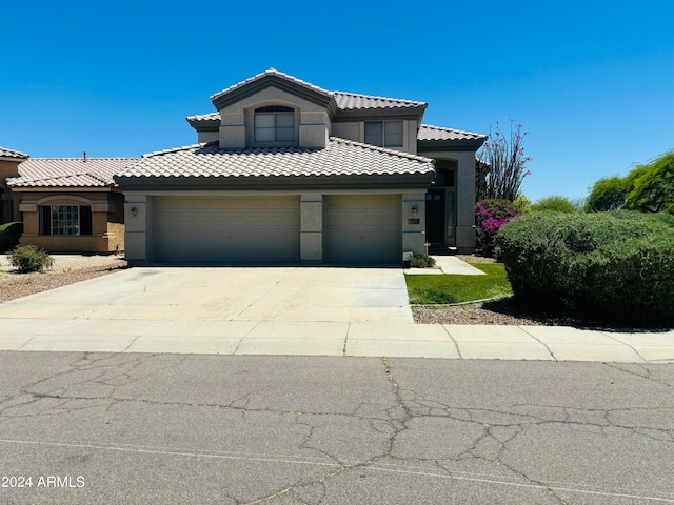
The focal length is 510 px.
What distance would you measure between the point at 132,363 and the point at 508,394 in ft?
16.3

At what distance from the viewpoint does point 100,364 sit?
701cm

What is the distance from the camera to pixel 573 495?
364 cm

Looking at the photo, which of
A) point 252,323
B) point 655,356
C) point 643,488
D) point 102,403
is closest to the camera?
point 643,488

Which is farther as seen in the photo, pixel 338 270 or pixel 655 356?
pixel 338 270

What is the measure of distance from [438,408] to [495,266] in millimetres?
13473

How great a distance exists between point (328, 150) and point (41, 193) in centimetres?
1444

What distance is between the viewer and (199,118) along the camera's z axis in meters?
23.0

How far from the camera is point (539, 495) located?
3.65 m

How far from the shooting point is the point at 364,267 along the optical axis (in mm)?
17359

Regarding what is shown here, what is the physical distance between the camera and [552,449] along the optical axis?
436 centimetres

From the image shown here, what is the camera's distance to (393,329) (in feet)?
29.0

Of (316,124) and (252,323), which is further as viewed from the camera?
(316,124)

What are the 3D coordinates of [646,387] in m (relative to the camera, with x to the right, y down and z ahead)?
(3.64, 1.59, 6.00)

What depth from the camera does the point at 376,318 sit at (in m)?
9.78

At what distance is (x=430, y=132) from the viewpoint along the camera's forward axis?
24562 mm

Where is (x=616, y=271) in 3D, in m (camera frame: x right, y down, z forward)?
(4.81, 0.34, 8.77)

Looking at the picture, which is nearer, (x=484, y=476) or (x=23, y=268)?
(x=484, y=476)

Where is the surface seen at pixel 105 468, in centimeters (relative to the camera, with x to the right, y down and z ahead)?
(-182, 170, 400)

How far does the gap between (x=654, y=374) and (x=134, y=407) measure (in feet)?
20.8

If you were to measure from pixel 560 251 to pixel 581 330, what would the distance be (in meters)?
1.53

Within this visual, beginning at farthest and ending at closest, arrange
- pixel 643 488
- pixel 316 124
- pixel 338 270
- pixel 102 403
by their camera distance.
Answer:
pixel 316 124, pixel 338 270, pixel 102 403, pixel 643 488

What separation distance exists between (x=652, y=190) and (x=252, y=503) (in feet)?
79.8
